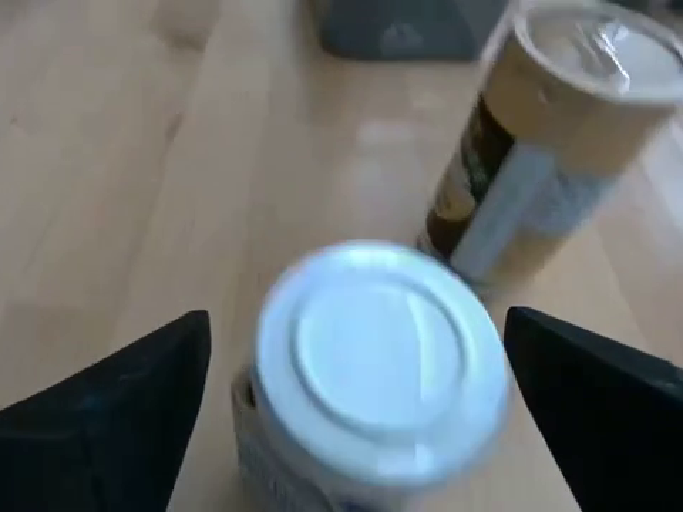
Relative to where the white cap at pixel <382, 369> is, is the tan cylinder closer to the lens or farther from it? Farther
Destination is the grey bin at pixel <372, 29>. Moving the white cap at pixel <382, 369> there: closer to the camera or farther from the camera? Farther
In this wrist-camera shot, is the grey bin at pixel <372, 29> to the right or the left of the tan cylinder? Left
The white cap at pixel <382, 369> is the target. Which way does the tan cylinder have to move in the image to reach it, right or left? Left
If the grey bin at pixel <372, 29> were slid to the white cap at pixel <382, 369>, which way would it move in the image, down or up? Down
